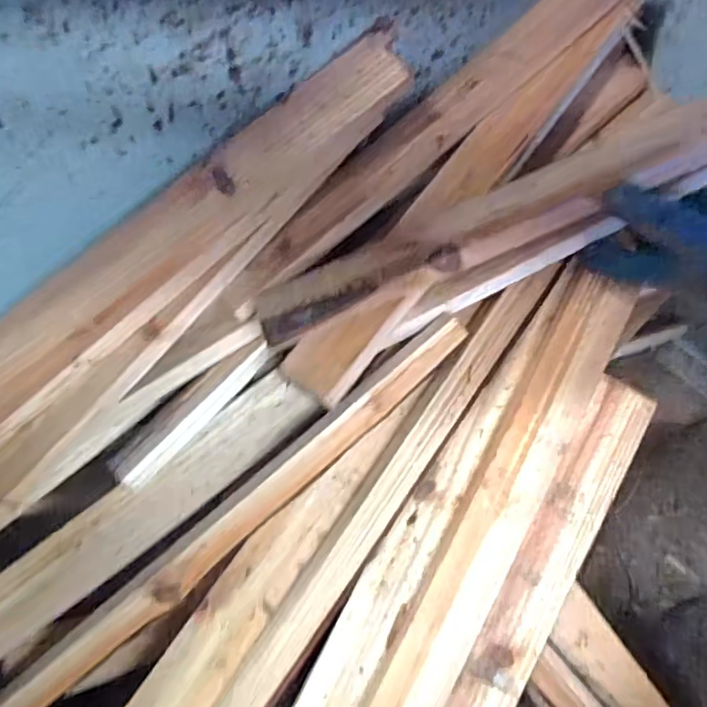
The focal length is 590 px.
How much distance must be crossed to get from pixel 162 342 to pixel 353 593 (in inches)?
9.60

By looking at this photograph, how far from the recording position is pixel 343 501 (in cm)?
45.6

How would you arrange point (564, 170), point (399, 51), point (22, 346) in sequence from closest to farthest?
point (564, 170) → point (22, 346) → point (399, 51)

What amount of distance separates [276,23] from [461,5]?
184mm

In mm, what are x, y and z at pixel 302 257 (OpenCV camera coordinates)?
(-41, -79, 486)

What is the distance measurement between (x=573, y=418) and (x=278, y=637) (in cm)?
28.0

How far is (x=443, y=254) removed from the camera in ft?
1.355

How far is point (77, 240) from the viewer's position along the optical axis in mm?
497

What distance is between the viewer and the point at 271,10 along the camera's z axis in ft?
1.504

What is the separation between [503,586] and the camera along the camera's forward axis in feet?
1.475

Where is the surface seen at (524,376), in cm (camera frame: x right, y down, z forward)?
(13.8, 1.9, 47.4)

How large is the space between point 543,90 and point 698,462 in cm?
54.0

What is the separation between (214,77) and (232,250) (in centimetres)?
13.4

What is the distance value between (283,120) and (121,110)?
0.392ft

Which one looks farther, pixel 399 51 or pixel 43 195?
pixel 399 51

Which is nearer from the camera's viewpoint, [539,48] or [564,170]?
[564,170]

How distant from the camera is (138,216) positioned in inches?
19.45

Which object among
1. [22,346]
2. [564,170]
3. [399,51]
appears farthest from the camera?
[399,51]

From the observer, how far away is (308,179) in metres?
0.482

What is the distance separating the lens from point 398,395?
449 millimetres

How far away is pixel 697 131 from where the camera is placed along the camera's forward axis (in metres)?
0.406

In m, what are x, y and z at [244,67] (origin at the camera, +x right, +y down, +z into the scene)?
(-0.087, -0.228, 0.476)
